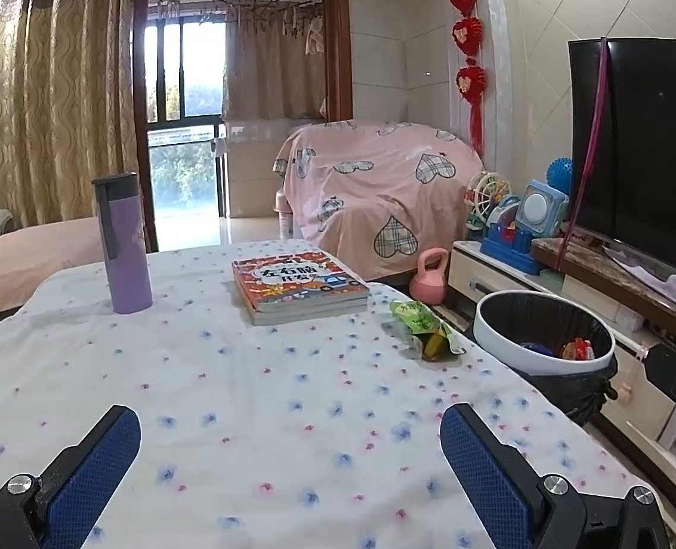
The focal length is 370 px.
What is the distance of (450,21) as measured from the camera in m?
1.697

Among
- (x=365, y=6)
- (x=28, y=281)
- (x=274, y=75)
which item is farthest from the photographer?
(x=274, y=75)

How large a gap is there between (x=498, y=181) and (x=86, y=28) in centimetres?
249.7

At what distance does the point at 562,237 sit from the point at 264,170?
2.992m

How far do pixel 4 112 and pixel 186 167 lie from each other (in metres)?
2.094

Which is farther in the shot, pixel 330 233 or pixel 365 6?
pixel 365 6

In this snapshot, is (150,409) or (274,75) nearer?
(150,409)

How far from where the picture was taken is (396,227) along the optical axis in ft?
5.319

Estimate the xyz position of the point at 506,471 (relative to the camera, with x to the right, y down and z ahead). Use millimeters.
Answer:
(42, 45, 72)

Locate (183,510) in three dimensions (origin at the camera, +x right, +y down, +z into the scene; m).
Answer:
(-0.098, 0.156, 0.191)

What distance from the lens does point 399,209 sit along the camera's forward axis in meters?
1.611

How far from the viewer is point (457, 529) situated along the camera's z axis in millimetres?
189

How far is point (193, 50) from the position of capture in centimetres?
311.7

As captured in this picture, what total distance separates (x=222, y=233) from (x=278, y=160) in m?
1.148

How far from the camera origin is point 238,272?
0.535m

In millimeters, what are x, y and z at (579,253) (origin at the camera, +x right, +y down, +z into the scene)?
(805, -84, 1027)

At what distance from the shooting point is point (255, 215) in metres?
3.740

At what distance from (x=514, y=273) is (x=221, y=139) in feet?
10.317

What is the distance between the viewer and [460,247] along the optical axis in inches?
61.05

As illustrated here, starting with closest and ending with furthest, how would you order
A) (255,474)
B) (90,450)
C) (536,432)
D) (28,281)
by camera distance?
(90,450)
(255,474)
(536,432)
(28,281)

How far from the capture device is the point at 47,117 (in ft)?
5.365

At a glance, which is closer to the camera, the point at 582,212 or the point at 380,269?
the point at 582,212

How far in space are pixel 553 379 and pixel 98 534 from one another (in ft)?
1.405
